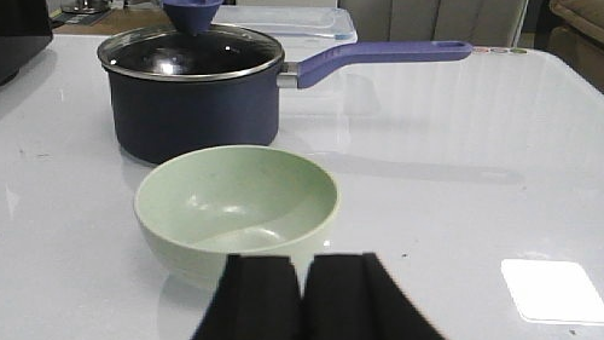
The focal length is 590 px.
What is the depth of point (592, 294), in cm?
40.3
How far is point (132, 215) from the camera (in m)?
0.47
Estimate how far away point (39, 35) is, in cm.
80.0
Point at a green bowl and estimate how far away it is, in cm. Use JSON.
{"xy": [213, 203], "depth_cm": 46.6}
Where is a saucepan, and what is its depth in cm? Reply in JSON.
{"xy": [196, 86], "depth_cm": 50.4}
